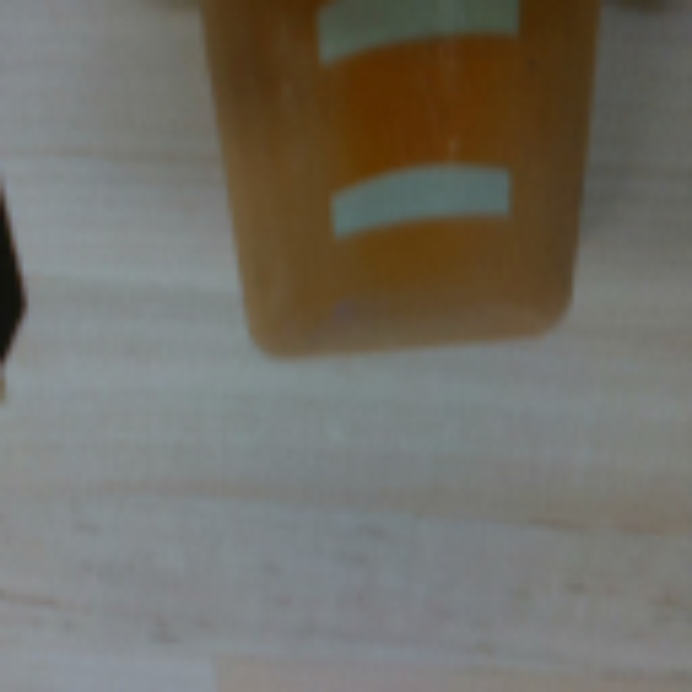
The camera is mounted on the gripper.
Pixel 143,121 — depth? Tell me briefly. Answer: 10.6 centimetres from the camera.
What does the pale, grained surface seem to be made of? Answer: wood
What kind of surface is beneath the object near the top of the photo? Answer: a pale wood-grain surface
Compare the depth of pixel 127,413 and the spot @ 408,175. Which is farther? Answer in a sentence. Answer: That's pixel 127,413.
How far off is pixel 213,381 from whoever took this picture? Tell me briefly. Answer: 12.6 centimetres, roughly.
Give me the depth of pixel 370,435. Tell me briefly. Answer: About 13.0 centimetres.
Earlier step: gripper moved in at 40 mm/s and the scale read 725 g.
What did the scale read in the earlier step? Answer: 725 g
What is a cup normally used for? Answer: holding drinks
